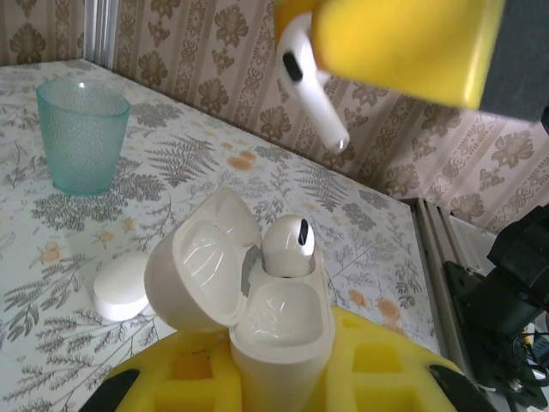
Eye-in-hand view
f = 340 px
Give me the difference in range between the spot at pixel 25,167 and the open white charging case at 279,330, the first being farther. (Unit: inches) 11.3 inches
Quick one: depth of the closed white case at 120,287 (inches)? 9.7 inches
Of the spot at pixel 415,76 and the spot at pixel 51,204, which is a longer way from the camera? the spot at pixel 51,204
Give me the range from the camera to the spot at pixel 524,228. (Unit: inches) 13.4 inches
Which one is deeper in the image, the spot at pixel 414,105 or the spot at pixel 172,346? the spot at pixel 414,105
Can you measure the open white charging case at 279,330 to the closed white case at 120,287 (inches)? 8.6 inches
